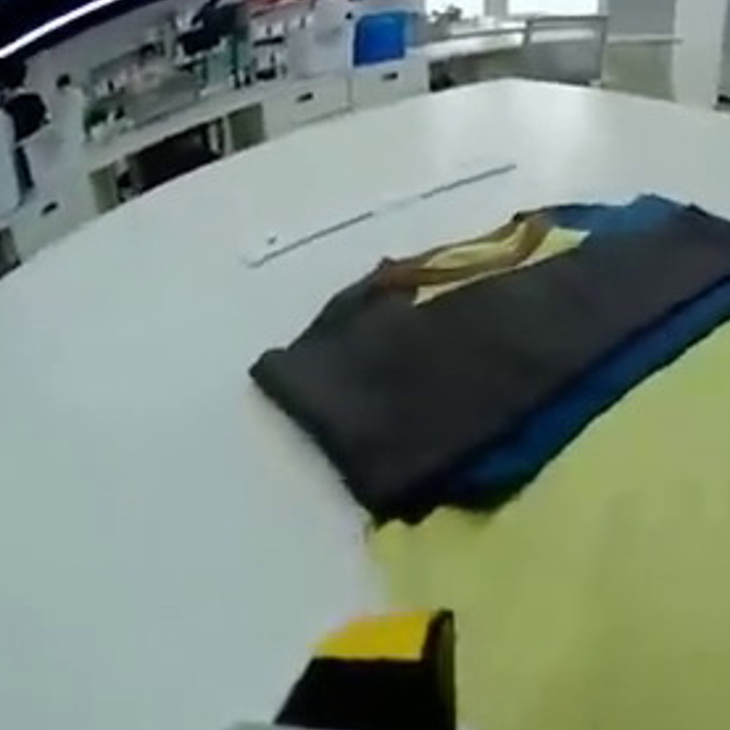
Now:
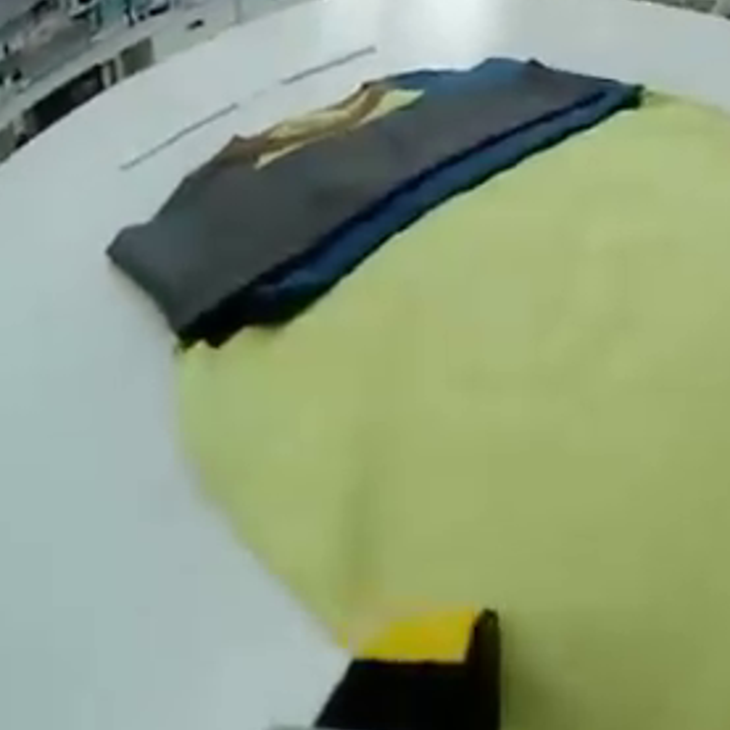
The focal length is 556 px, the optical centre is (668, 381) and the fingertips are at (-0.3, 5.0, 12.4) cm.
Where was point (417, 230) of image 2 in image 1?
[618, 411]
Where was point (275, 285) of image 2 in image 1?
[481, 471]
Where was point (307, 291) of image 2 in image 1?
[514, 479]
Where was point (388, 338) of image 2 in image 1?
[613, 543]
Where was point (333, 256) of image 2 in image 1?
[536, 439]
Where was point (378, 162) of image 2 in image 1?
[566, 325]
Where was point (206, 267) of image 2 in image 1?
[390, 430]
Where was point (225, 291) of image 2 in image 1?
[421, 468]
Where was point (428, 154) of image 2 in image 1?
[617, 321]
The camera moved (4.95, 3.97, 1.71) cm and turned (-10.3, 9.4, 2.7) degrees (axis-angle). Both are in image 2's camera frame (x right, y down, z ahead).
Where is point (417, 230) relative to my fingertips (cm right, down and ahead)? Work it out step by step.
In image 1: (618, 411)
Lens distortion: too large to triangulate
Depth ≈ 22.2 cm
Right of the camera ≈ -11.1 cm
Down from the camera ≈ -6.7 cm
From the fingertips = (right, down, depth) - fingertips = (-11.1, -6.7, 22.2) - (-0.3, 5.0, 12.4) = (-10.8, -11.7, 9.8) cm
Between the fingers? no
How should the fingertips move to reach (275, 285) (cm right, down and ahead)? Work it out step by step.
In image 1: (481, 471)
Lens distortion: too large to triangulate
Depth ≈ 17.6 cm
Right of the camera ≈ -15.4 cm
Down from the camera ≈ -3.7 cm
From the fingertips = (right, down, depth) - fingertips = (-15.4, -3.7, 17.6) - (-0.3, 5.0, 12.4) = (-15.1, -8.7, 5.2) cm
Between the fingers? no
